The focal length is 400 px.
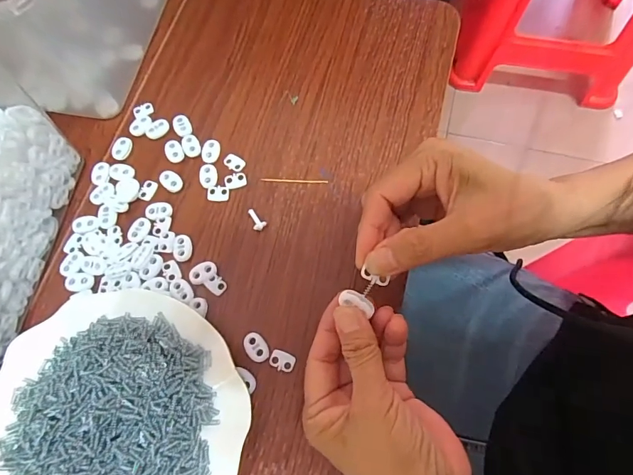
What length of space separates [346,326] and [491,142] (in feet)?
2.763

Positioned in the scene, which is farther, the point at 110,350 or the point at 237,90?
the point at 237,90

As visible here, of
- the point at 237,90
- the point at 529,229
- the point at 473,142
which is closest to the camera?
the point at 529,229

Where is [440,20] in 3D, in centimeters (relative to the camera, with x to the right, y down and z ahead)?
(12.5, -21.8, 40.6)

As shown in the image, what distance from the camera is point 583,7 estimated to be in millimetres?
1059

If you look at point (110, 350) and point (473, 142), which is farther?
point (473, 142)

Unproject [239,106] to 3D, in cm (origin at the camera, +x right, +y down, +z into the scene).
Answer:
(-7.4, -12.6, 38.6)

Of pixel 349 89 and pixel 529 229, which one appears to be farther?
pixel 349 89

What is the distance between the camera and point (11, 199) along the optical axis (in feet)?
0.973

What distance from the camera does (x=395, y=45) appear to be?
40.1 centimetres

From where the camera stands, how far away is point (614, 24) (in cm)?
103.7

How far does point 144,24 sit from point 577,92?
39.16 inches

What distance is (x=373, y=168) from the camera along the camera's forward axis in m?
0.355

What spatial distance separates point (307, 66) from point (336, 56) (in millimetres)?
31

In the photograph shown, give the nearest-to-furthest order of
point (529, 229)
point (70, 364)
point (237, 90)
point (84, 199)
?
point (529, 229) → point (70, 364) → point (84, 199) → point (237, 90)

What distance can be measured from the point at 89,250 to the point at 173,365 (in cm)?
13.0

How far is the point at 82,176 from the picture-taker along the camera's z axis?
0.365 m

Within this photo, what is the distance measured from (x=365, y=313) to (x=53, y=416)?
8.75 inches

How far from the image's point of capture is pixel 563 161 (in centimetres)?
91.8

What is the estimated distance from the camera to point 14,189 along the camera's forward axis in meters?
0.298

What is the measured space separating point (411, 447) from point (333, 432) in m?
0.048

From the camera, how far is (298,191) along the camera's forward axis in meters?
0.351

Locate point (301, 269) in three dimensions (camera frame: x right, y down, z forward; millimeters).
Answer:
(-12, 26, 325)
